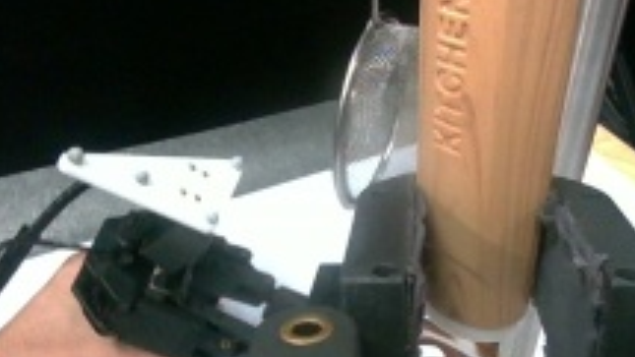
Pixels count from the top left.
I'd like the distance from the camera to the spot at (190, 349). Roughly is fine.
Answer: 33 centimetres
does the spot at (237, 69) sit closer to the lens than the spot at (441, 78) does
Answer: No
So how far is the spot at (441, 78) from the spot at (190, 349)? Roughly is fine.
Answer: 27 centimetres
From the camera, how far is the spot at (305, 143)? Roughly is fine.
Answer: 148 centimetres
how much further back is the spot at (598, 157) compared to the spot at (36, 237)
Roughly is fine.
Answer: 18 centimetres
The spot at (258, 246) is how far from the camera? Roughly is fine.
Answer: 49 centimetres
